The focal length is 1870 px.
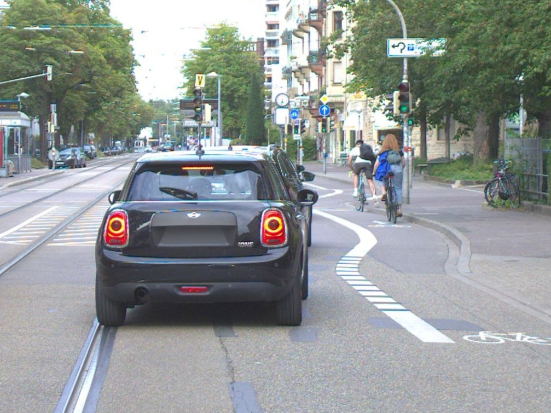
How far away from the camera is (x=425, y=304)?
18055mm

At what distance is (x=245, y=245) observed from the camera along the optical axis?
589 inches

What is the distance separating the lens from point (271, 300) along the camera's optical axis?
1496cm

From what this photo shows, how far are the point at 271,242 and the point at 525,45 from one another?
63.3 ft

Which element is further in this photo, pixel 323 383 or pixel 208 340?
pixel 208 340

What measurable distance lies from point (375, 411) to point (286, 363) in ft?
7.21

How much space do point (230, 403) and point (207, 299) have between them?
3.86 m

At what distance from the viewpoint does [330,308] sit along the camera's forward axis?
56.8 feet

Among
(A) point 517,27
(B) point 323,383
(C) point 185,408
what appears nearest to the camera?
(C) point 185,408

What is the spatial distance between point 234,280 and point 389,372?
2.42 meters

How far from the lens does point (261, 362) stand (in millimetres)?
13003

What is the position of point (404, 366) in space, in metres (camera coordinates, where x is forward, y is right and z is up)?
(13.07, 0.89, -1.10)

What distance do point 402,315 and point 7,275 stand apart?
6541 mm

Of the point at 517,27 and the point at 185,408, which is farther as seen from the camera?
the point at 517,27

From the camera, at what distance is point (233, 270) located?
1475 cm

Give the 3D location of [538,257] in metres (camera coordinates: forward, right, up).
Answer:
(24.99, 3.47, -0.67)

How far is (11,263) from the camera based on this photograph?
2395 centimetres

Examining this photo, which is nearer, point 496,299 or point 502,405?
point 502,405

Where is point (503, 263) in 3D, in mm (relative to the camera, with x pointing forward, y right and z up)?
(23825, 2879, -712)

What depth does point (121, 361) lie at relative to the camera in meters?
13.2

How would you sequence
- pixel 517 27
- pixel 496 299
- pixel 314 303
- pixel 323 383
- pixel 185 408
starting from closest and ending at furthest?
pixel 185 408 → pixel 323 383 → pixel 314 303 → pixel 496 299 → pixel 517 27

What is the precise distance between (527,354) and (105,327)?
3641 millimetres

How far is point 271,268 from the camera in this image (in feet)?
48.8
